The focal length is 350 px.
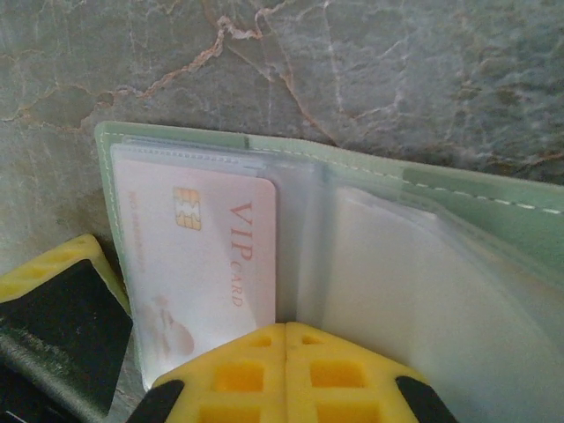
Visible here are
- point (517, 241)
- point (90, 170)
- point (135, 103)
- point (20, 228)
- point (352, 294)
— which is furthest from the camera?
point (20, 228)

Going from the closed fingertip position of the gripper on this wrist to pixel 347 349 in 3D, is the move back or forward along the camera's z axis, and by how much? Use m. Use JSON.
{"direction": "back", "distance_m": 0.019}

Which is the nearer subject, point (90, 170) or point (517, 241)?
point (517, 241)

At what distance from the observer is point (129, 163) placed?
0.367 ft

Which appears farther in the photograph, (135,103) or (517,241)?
(135,103)

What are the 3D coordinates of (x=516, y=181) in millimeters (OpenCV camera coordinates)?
(42, -5, 62)

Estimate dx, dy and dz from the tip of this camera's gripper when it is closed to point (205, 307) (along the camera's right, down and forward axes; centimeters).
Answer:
(-2.6, -0.3, 1.9)

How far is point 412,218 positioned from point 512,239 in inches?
0.72

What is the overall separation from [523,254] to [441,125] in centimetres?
2.9

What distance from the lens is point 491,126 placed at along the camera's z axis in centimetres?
6.2

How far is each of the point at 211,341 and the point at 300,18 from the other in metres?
0.099

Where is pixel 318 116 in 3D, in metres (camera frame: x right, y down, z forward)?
(0.008, -0.021, 0.080)

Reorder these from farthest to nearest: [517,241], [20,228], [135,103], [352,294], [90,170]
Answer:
[20,228] → [90,170] → [135,103] → [352,294] → [517,241]

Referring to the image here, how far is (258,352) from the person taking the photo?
0.074 metres

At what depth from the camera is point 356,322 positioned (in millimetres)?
86

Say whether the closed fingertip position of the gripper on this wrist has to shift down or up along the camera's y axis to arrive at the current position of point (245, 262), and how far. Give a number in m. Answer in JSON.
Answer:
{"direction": "up", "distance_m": 0.020}

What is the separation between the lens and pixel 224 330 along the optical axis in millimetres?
111

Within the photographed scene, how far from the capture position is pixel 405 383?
2.41 inches

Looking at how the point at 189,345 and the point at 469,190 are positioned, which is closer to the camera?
the point at 469,190

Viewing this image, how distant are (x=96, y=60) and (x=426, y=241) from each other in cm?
12.2

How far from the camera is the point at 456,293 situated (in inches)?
2.82

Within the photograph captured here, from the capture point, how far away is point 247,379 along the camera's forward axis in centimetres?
7.3

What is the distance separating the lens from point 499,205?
0.212 feet

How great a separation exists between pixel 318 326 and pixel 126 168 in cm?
7.9

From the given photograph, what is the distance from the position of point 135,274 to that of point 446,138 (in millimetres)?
113

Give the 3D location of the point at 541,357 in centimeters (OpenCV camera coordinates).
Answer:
(5.0, 2.9, 6.6)

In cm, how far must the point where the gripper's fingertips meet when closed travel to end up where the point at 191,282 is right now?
3.8
